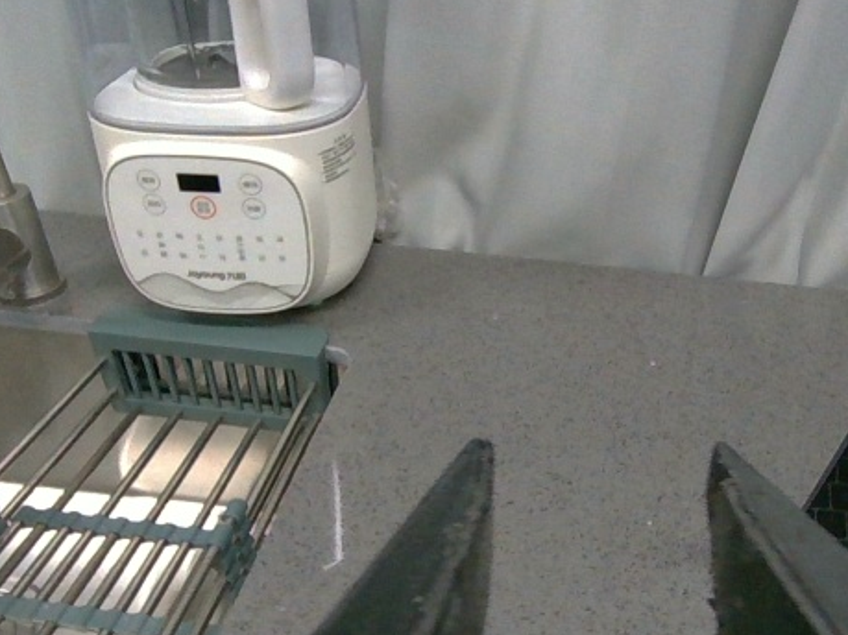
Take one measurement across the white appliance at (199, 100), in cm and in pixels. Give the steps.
True size: about 20.7 cm
Endpoints: (92, 119), (357, 73)
Size in the image = sqrt((357 - 92)^2 + (119 - 73)^2) = 269 px
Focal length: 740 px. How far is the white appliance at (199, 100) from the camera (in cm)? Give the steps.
Depth = focal length * true size / size in the image = 740 * 20.7 / 269 = 56.9 cm
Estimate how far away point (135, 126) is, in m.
0.525
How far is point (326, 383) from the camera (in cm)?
61.1
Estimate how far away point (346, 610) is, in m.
0.067
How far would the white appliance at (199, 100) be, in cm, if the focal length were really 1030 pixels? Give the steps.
Depth = focal length * true size / size in the image = 1030 * 20.7 / 269 = 79.3 cm
